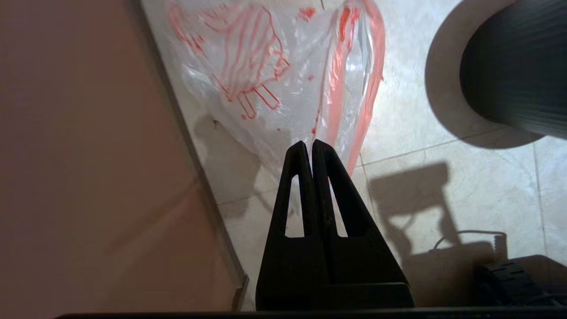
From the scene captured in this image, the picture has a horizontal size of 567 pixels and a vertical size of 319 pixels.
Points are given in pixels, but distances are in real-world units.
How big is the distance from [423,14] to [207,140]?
450 mm

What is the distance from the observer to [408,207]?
56.3 centimetres

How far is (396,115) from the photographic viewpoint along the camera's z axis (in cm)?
53.1

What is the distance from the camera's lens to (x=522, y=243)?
1.866 feet

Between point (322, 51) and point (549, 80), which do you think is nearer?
point (549, 80)

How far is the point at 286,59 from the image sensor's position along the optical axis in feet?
1.36

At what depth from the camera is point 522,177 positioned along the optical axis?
21.20 inches

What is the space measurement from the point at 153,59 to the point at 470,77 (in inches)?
20.99

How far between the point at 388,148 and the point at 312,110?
7.94 inches

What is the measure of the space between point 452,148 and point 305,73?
1.062 feet

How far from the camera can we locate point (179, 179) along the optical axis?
480 mm

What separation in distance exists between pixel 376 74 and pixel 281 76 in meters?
0.19

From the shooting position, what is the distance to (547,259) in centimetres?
57.4

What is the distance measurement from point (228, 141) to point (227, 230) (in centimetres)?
18.9

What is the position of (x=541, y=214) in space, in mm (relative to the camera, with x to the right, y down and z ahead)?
(498, 101, 553)

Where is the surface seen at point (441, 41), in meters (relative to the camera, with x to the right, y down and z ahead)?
(0.278, -0.212, 0.504)

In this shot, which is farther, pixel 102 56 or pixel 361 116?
pixel 361 116

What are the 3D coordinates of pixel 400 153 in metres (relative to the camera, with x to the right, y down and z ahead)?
(0.219, -0.017, 0.542)

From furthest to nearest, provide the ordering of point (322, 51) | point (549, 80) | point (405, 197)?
point (405, 197), point (322, 51), point (549, 80)

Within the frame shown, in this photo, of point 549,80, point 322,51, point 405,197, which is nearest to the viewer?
point 549,80

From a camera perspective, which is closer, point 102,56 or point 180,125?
point 102,56

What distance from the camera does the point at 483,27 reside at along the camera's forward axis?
0.46 meters

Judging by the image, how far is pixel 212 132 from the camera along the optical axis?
55.8 cm
